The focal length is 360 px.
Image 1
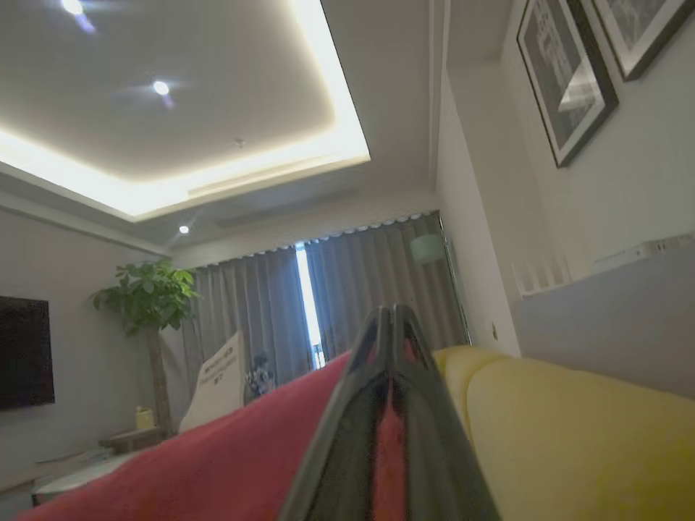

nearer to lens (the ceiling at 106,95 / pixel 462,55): pixel 462,55
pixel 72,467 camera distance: 7.3 feet
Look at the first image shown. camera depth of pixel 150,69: 7.0 feet
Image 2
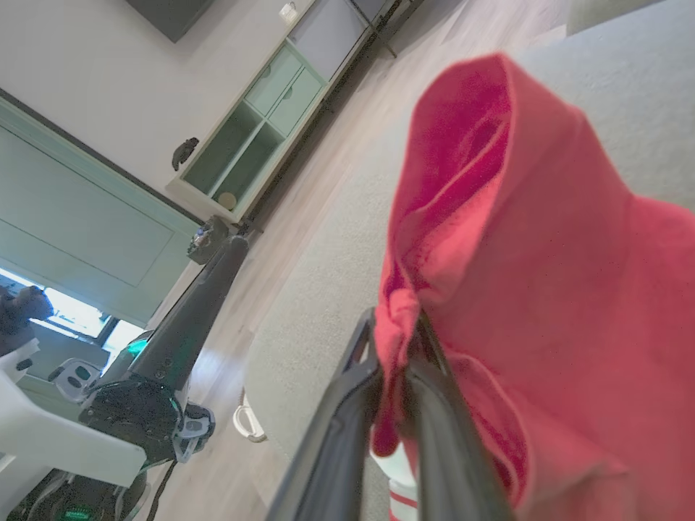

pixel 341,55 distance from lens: 7.6 feet
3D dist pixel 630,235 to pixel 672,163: 0.2 feet
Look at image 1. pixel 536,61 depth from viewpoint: 4.4 feet
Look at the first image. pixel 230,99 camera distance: 8.0 feet
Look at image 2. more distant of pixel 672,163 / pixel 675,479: pixel 672,163
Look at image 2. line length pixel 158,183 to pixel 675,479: 8.2 feet
